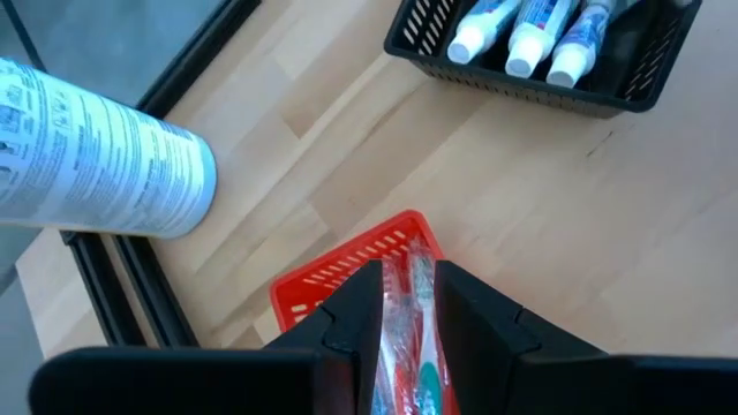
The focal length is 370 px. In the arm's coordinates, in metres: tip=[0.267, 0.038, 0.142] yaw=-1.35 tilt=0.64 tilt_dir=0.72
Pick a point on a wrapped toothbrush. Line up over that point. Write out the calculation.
Wrapped toothbrush: at (404, 347)
Spot straight below the gripper: (465, 282)
Error right in the image ≈ -0.033 m
Error up in the image ≈ -0.038 m
Image right, in the arm's axes = (cos(yaw), sin(yaw)) = (cos(-1.35), sin(-1.35)) = (0.219, -0.976)
Image up, in the arm's axes = (-sin(yaw), cos(yaw)) = (0.976, 0.219)
Move = error right × image right + error up × image up = -0.033 × (0.219, -0.976) + (-0.038) × (0.976, 0.219) = (-0.044, 0.024) m
Target = tip + move = (0.267, 0.038) + (-0.044, 0.024) = (0.223, 0.062) m
Distance to move = √((-0.044)² + 0.024²) = 0.050 m
Lined up to begin with (within 0.02 m)? 0.050 ≥ 0.02, so no
